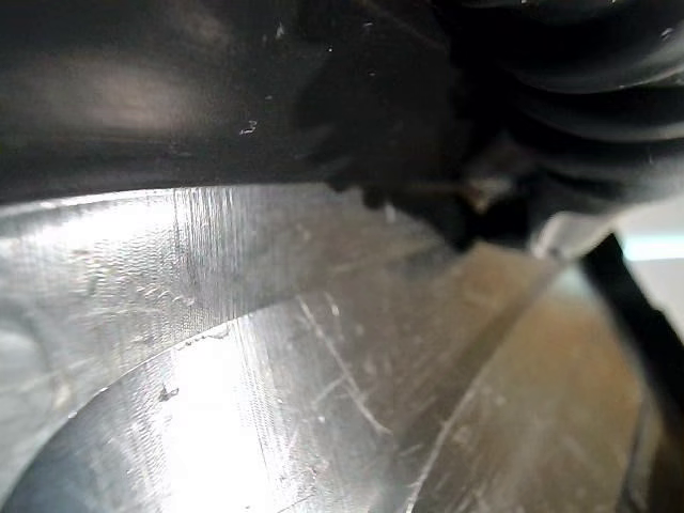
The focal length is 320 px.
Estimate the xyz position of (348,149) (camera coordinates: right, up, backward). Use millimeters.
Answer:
(-1, 45, -123)

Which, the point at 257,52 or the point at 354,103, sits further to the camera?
the point at 354,103

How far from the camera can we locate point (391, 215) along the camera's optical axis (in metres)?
0.130

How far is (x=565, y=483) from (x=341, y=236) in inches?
4.41

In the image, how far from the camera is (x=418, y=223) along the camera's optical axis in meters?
0.128

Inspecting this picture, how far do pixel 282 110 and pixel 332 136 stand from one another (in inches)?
1.01

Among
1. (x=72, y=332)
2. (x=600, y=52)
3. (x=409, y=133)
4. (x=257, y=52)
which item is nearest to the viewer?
(x=600, y=52)

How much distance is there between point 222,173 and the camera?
0.320ft

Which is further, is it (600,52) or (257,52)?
(257,52)

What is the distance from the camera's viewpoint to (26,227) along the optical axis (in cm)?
7.4

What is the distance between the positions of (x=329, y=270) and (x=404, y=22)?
72 millimetres

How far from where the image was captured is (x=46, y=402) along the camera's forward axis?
0.085m

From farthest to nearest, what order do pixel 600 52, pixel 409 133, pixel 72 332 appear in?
1. pixel 409 133
2. pixel 72 332
3. pixel 600 52

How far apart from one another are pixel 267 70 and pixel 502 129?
59mm

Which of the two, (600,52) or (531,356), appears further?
(531,356)

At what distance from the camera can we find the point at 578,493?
110 mm

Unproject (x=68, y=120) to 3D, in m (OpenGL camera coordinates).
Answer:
(-0.047, 0.025, -0.053)

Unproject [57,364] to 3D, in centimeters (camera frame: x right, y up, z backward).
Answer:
(-8.0, -2.6, -8.7)

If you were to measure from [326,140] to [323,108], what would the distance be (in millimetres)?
13

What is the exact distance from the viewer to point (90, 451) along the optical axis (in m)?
0.087

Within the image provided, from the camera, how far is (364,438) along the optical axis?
3.81 inches

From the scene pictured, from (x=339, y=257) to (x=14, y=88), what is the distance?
0.086m

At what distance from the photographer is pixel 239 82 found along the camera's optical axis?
0.073 metres
